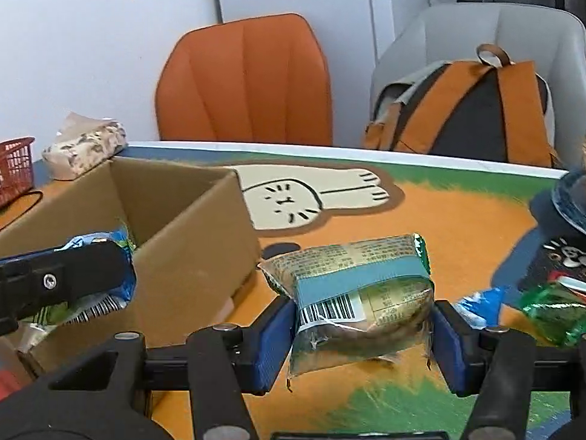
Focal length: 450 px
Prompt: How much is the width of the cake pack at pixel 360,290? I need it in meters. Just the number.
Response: 0.043

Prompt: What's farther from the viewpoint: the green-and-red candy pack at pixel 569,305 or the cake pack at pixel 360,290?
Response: green-and-red candy pack

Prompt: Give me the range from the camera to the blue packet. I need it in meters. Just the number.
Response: 0.275

